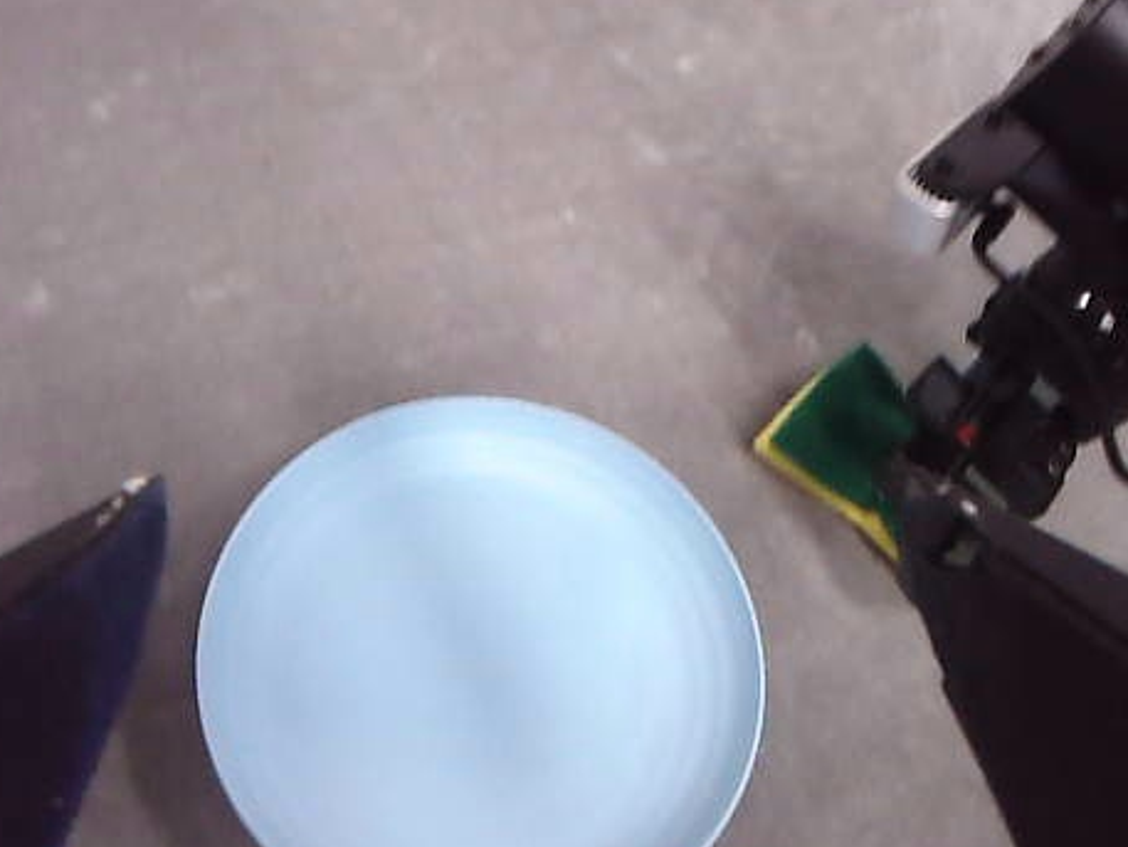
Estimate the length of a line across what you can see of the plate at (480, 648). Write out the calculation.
Physical span ~ 20.1 cm
Opposite edges: (201, 637), (758, 637)
Apparent span = 758 - 201 = 557 px
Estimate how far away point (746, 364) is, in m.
0.543
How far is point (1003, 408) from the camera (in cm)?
41.9
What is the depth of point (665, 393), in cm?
52.3
